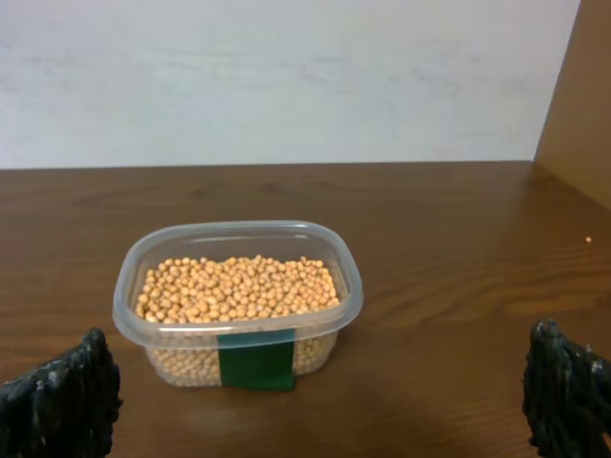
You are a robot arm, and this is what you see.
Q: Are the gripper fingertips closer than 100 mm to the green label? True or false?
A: False.
